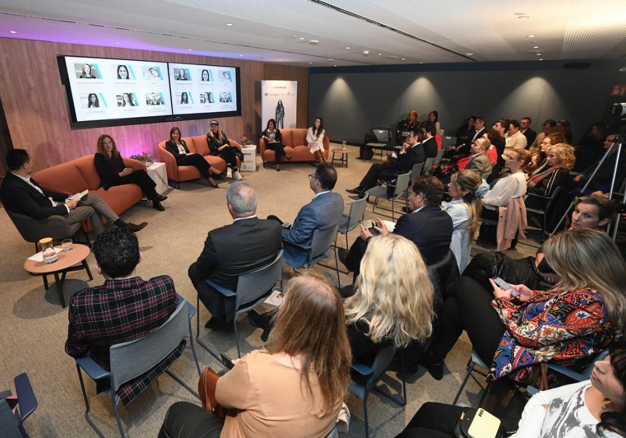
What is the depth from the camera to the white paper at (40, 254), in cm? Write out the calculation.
Edge pixels: (29, 260), (59, 246)
Actual span across the line of sight ≈ 30.8 cm
Span in pixels = √((59 - 29)² + (260 - 246)²) = 33 px
Focal length ≈ 310 px
Distance from the camera = focal length · actual span / span in pixels = 310 · 30.8 / 33 = 289.3 cm
